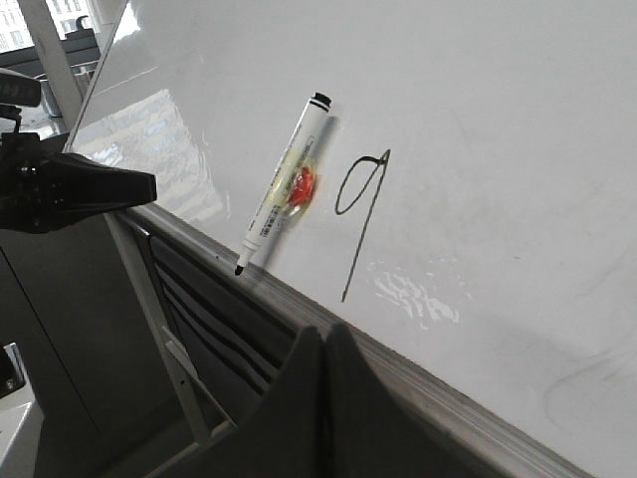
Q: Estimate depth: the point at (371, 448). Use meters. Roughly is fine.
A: Looks like 0.07 m.
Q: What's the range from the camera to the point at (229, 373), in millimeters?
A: The depth is 493 mm.
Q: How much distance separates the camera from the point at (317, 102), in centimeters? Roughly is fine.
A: Approximately 33 cm.
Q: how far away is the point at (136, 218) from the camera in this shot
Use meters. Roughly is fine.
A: Close to 0.56 m.
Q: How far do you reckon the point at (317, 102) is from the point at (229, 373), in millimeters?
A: 297 mm or so.
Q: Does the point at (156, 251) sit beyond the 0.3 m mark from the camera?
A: yes
